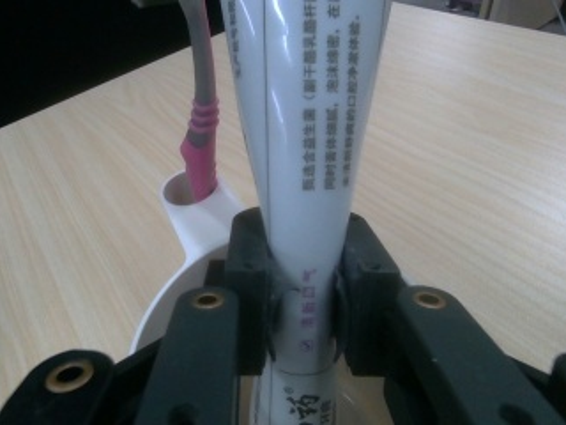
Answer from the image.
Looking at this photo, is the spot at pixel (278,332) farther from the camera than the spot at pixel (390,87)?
Nope
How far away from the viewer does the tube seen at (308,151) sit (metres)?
0.069 m
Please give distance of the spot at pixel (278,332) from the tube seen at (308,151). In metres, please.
0.042 m
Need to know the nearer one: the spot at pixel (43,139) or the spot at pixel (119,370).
The spot at pixel (119,370)
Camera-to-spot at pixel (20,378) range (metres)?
0.194 m
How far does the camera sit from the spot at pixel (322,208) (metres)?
0.074 m
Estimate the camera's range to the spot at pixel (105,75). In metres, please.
0.503 m
